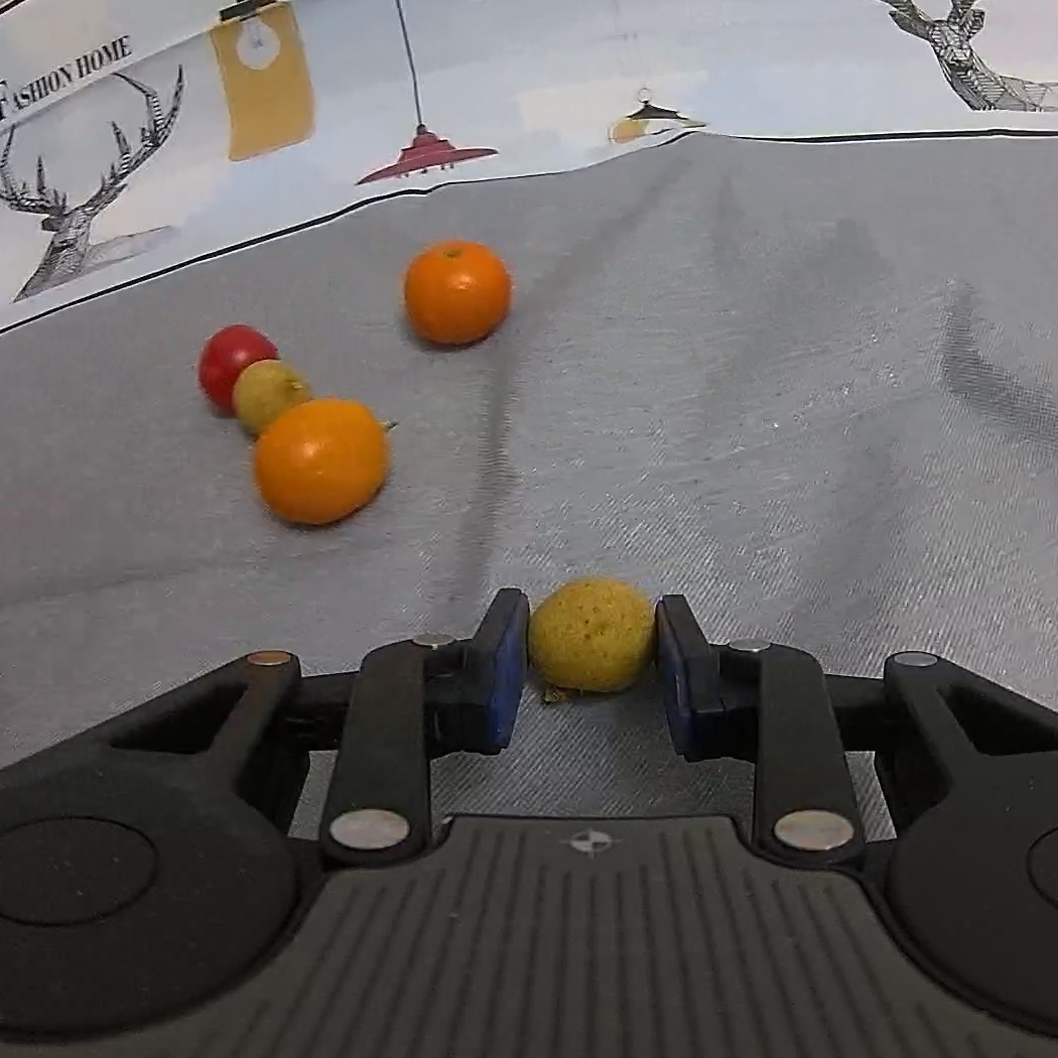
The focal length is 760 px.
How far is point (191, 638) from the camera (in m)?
0.173
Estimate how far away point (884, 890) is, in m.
0.050
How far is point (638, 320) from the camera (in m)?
0.243
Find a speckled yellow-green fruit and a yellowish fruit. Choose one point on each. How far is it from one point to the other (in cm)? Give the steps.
Speckled yellow-green fruit: pixel (591, 638), depth ≈ 13.2 cm
Yellowish fruit: pixel (267, 388), depth ≈ 22.8 cm
Difference in the image plane ≈ 11.7 cm
Depth difference = 22.8 − 13.2 = 9.6 cm
Straight-line distance = √(difference in the image plane² + depth difference²) = √(11.7² + 9.6²) = 15.1 cm
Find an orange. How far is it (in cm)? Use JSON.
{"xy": [323, 455], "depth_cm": 19.3}
